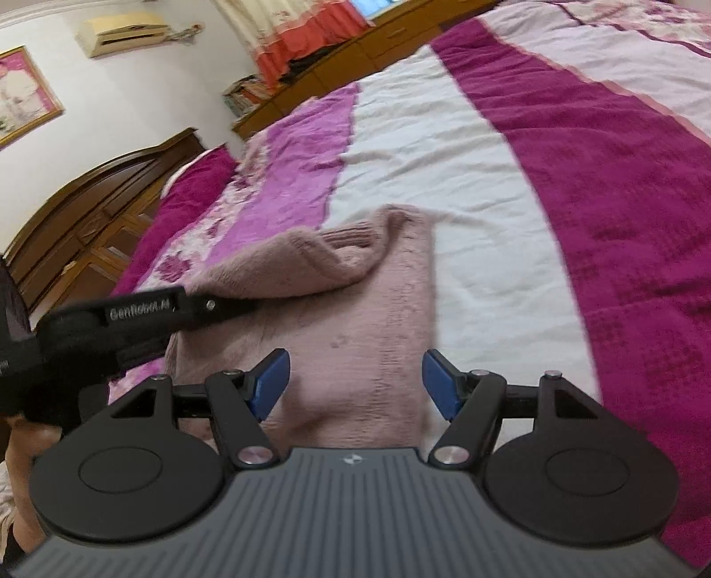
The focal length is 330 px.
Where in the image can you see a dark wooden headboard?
(88,208)

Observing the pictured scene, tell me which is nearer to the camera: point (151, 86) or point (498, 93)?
point (498, 93)

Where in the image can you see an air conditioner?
(123, 34)

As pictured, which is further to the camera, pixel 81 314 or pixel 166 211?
pixel 166 211

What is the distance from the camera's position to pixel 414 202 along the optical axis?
35.7 centimetres

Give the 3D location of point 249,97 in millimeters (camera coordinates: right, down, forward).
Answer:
(-843, -1457, 2277)

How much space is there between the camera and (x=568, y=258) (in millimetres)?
189

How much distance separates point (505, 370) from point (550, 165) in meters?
0.210

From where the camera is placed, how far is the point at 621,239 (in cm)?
16.7

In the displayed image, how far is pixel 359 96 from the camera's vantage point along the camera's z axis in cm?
89.9

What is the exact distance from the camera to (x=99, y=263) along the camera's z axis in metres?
1.018

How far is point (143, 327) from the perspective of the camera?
0.137 m

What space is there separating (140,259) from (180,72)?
1975mm

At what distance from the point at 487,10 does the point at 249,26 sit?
172.9cm

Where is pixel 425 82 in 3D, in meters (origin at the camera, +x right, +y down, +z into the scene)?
(0.174, -0.481, 0.699)

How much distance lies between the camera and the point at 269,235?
60.9 cm

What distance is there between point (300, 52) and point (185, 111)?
3.011ft

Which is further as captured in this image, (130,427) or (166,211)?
(166,211)

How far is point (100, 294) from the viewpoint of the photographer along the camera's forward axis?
96.5 cm
